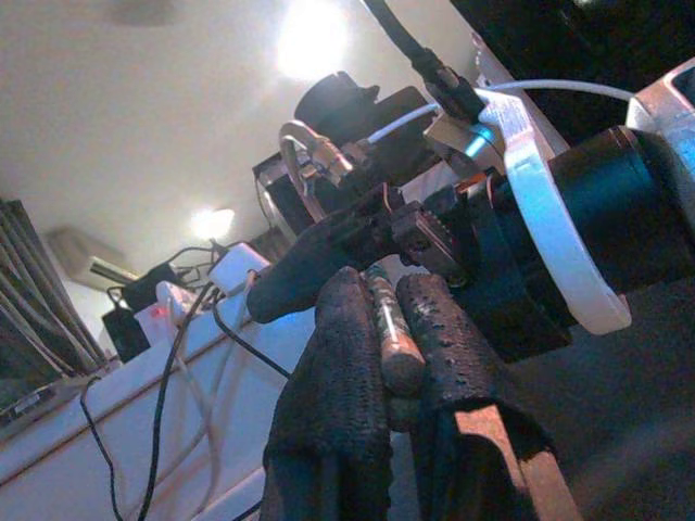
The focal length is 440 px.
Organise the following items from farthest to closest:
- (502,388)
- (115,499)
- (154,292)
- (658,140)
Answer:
1. (154,292)
2. (115,499)
3. (658,140)
4. (502,388)

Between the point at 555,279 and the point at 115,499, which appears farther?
the point at 115,499

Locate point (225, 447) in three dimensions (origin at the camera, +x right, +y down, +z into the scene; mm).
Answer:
(-150, 225, 523)

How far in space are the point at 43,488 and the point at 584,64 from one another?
2.488ft

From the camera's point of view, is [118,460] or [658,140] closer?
[658,140]

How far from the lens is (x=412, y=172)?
0.634m

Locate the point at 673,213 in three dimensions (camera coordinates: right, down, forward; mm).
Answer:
(82, -12, 110)

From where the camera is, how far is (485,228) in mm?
133

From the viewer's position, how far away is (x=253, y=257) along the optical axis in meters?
0.547

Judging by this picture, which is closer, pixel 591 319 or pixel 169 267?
pixel 591 319

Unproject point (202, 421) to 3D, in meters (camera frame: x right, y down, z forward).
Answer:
(-0.177, 0.193, 0.521)

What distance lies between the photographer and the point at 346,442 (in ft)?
0.184

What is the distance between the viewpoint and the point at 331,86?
0.795 meters

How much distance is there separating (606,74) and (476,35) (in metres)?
0.183

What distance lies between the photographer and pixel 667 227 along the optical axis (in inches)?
4.35

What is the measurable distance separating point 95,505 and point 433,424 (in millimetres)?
582

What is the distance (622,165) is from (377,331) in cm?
8.6

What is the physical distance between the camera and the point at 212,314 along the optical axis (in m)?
0.541

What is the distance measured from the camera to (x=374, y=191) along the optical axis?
0.155m

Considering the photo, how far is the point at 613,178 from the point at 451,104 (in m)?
0.071

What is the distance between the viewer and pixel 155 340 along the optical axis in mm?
589

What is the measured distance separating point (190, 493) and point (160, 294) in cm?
24.3

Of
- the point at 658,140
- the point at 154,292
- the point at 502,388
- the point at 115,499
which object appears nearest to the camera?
the point at 502,388
